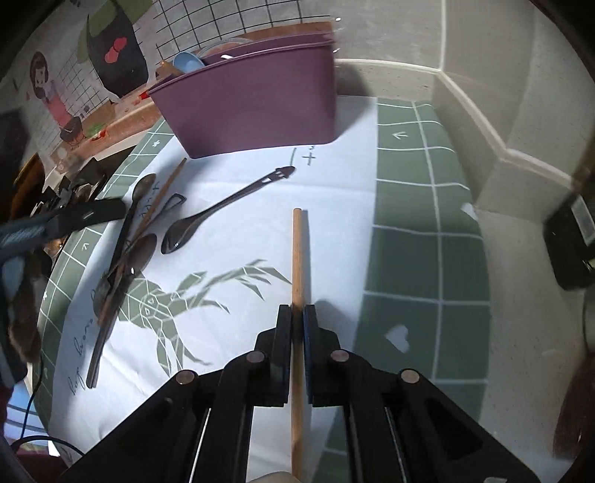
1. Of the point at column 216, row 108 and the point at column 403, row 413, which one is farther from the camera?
The point at column 216, row 108, by depth.
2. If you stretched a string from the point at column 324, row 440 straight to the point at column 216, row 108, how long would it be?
Around 26.9 centimetres, point to point.
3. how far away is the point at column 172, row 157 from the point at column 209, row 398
~29.6 centimetres
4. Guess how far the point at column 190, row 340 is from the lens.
The point at column 190, row 340 sits about 13.3 centimetres away.
